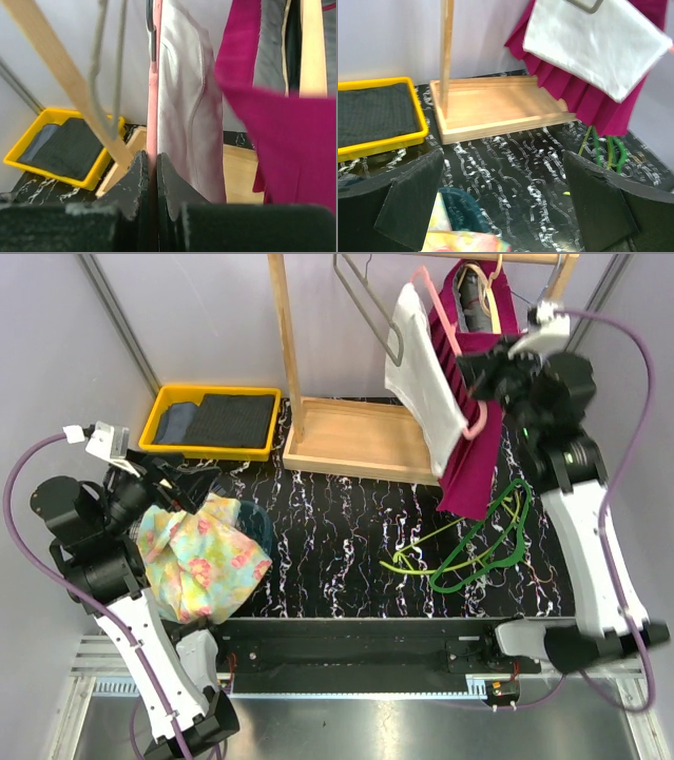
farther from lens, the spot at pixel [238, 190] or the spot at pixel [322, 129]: The spot at pixel [238, 190].
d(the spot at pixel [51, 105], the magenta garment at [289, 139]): 0.943 metres.
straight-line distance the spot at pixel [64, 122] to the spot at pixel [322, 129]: 0.880 metres.
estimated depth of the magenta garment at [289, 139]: 0.152 metres.
